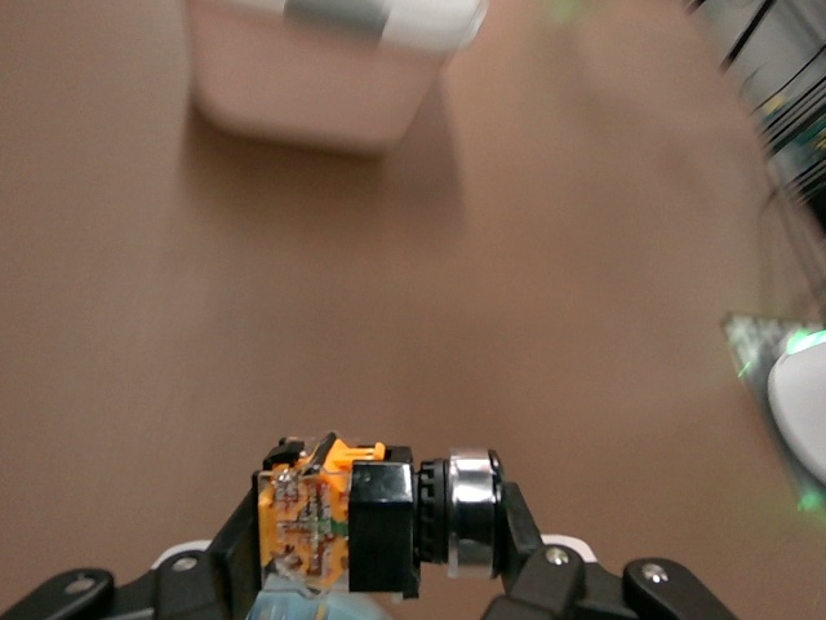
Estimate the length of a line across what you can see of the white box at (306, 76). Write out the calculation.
Actual size: about 19.6 cm
Edge pixels: (194, 76), (436, 76)
Size in pixels = 436 - 194 = 242 px
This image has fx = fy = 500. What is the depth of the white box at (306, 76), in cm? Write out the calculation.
Distance from the camera = focal length * actual size / size in pixels = 500 * 19.6 / 242 = 40.5 cm
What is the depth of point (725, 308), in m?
0.544
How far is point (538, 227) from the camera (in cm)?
50.7
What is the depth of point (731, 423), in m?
0.465
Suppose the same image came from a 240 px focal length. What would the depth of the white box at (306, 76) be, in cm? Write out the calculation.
Distance from the camera = focal length * actual size / size in pixels = 240 * 19.6 / 242 = 19.4 cm
